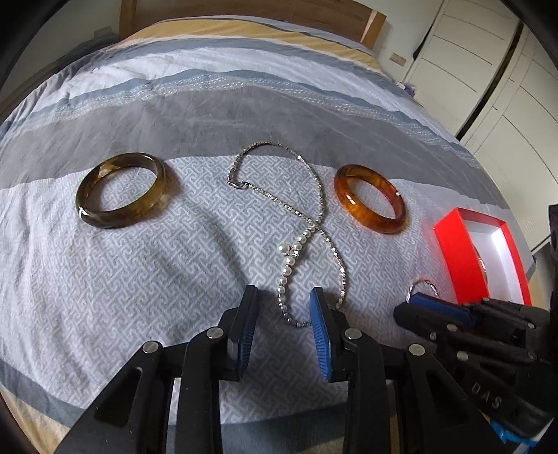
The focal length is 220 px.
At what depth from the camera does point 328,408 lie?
0.086m

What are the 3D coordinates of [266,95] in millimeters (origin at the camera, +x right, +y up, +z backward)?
(-23, 192, -244)

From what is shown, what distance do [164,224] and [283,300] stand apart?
85mm

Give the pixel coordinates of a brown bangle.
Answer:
[122, 193]

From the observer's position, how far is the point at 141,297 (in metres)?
0.093

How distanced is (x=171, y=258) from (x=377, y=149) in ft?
0.850

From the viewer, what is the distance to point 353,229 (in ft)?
0.507

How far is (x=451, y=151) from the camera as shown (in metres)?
0.379

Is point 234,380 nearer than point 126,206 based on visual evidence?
Yes

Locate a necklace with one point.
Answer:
[297,244]

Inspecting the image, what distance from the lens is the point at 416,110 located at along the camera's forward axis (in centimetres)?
56.8

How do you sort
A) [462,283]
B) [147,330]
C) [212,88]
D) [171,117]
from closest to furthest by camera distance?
[147,330]
[462,283]
[171,117]
[212,88]

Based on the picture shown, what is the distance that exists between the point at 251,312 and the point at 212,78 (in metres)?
0.339

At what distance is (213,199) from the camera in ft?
0.452

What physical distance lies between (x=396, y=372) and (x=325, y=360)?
0.029 meters

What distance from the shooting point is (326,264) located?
0.433 ft

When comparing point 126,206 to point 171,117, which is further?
point 171,117

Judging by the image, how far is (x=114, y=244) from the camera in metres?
0.101

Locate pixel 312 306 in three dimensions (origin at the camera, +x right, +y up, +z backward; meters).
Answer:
(0.015, -0.036, -0.107)

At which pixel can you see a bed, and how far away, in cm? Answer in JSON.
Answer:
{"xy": [146, 265], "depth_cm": 10.2}
